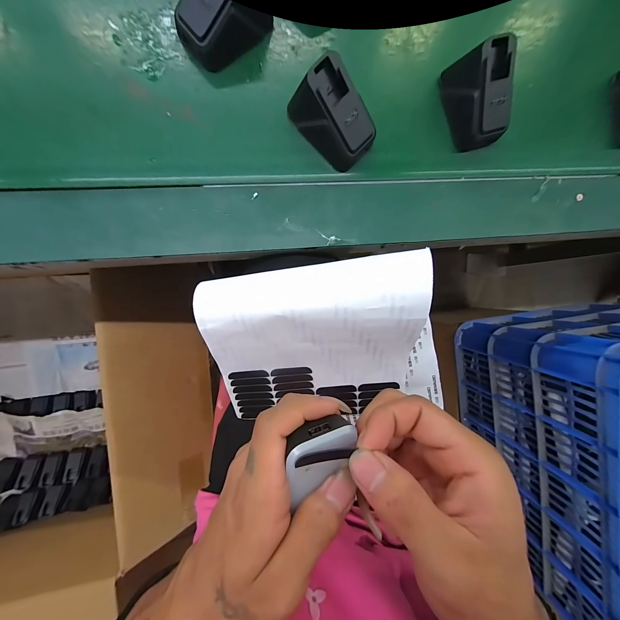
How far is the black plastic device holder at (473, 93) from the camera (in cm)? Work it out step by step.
Endpoints: (487, 39), (478, 149)
Actual span ≈ 9.1 cm
Apparent span = sqrt((487 - 478)^2 + (149 - 39)^2) = 110 px
Focal length ≈ 260 px
Distance = focal length * actual span / apparent span = 260 * 9.1 / 110 = 21.5 cm
